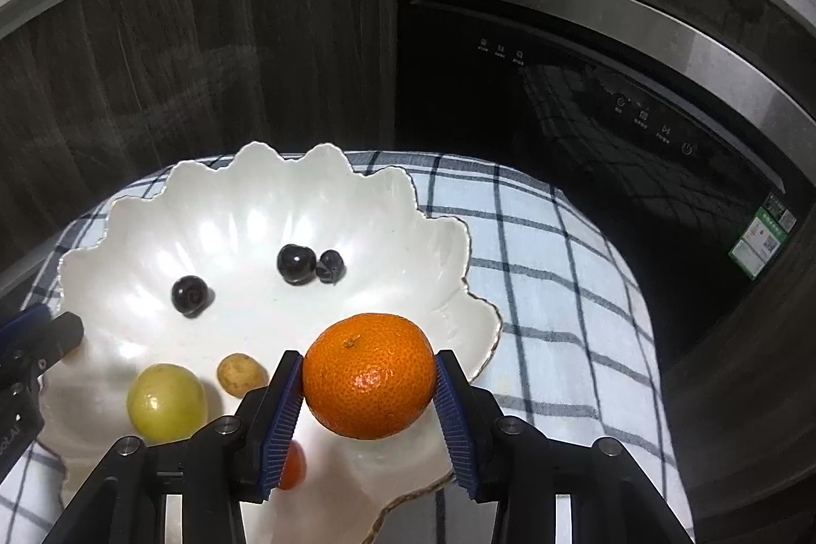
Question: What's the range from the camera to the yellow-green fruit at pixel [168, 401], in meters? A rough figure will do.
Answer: 0.15 meters or so.

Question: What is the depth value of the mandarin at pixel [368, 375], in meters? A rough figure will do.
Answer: 0.10 meters.

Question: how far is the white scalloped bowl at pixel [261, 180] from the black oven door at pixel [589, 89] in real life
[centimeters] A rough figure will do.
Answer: Roughly 34 centimeters in a straight line.

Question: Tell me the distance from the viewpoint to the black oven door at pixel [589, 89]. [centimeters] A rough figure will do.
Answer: The black oven door at pixel [589, 89] sits about 28 centimeters away.

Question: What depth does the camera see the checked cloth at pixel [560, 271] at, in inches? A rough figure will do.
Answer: It's 10 inches away.

